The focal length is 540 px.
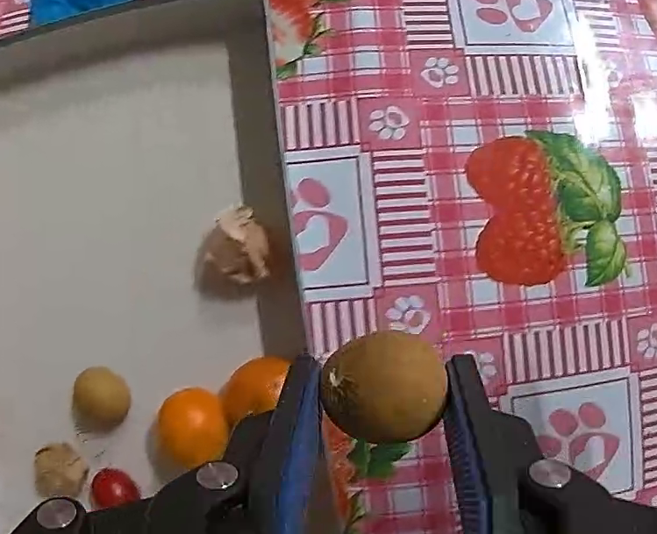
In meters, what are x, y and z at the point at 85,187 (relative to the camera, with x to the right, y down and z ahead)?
(-0.126, -0.039, 0.256)

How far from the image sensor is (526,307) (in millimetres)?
245

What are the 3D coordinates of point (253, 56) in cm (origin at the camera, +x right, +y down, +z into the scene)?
(-4.0, -10.7, 26.0)

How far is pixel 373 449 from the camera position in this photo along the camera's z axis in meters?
0.238

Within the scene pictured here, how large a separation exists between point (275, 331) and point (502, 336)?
0.105 meters

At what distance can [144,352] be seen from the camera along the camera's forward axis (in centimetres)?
24.5

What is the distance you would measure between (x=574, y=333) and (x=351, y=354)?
0.572 ft

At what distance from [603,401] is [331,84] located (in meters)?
0.210

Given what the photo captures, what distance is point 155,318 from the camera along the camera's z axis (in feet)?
0.809

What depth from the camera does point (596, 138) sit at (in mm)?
253

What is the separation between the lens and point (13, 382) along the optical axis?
24.5 centimetres

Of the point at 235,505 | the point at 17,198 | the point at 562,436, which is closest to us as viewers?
the point at 235,505

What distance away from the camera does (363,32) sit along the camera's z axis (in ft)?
0.862

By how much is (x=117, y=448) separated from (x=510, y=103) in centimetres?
26.1

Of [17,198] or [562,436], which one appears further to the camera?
[17,198]

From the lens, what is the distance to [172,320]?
0.246 metres

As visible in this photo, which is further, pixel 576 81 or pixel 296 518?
pixel 576 81
